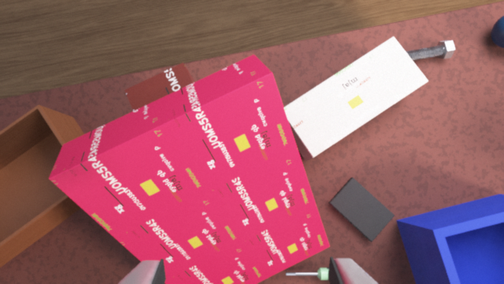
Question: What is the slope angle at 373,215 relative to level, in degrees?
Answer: approx. 0 degrees

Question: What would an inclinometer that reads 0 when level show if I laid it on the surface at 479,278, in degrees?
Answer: approx. 0 degrees

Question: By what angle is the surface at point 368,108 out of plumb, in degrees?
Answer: approx. 90 degrees

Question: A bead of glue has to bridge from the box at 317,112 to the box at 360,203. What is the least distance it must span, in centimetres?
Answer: approx. 4.2 cm

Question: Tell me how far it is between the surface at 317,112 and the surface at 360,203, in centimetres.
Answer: approx. 11.2 cm

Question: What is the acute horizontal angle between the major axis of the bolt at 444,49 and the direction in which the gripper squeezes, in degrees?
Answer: approx. 10 degrees

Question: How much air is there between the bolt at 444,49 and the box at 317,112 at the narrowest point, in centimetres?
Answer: approx. 1.8 cm

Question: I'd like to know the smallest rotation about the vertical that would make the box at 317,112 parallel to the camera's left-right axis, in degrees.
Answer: approx. 33 degrees

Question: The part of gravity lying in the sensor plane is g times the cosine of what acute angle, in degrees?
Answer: approx. 82 degrees

